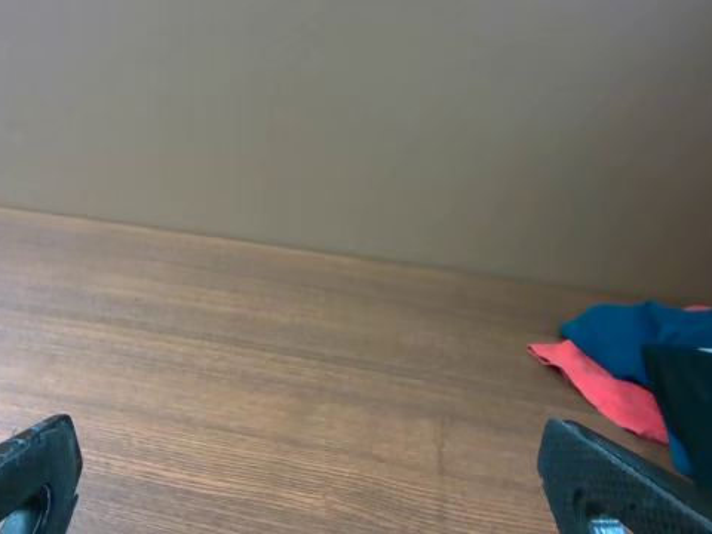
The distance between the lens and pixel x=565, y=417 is 15.6 in.
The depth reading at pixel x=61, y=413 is 12.6 in.
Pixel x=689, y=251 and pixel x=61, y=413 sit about 25.8 in from each other.
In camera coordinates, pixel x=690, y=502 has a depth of 2.6 in.
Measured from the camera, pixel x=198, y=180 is 22.8 in away.
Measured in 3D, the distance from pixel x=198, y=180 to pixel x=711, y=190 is 22.9 in.
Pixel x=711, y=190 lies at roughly 21.6 in from the camera.
